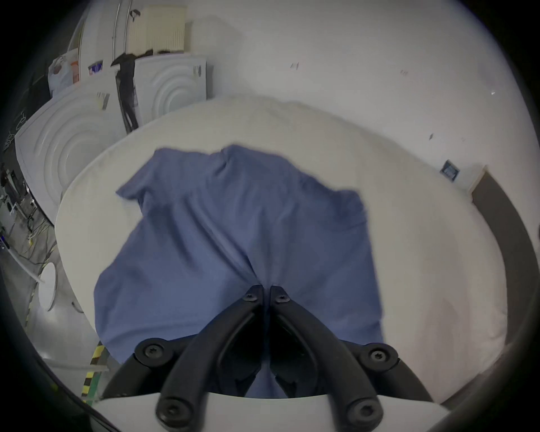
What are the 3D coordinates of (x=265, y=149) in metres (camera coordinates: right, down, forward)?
(-0.010, -0.153, 0.344)

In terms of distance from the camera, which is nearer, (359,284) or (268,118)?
(359,284)

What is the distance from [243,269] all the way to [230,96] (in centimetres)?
103.7

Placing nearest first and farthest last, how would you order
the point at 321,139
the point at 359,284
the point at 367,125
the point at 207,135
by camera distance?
the point at 359,284
the point at 207,135
the point at 321,139
the point at 367,125

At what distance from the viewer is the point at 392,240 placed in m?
0.224

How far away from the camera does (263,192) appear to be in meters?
0.241

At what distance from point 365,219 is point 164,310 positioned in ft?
1.022

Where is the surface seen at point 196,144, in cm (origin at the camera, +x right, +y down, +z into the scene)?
(-18.0, -17.7, 34.1)

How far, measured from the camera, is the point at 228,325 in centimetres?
6.2

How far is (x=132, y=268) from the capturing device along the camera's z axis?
0.144m

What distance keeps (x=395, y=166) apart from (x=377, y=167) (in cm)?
14.8

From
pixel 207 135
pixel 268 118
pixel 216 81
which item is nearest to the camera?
pixel 207 135

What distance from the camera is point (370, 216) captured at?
0.251m

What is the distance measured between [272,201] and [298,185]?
0.059m

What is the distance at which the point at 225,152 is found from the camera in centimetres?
28.6

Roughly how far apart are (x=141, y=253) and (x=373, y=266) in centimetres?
31.0

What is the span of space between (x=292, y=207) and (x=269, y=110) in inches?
23.13

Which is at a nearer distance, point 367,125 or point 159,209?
point 159,209

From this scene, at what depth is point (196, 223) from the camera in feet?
0.647

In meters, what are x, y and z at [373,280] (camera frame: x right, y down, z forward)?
(0.139, 0.085, 0.175)

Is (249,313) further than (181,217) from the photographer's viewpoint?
No

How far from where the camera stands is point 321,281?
17.1 centimetres

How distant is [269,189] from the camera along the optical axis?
24.7cm
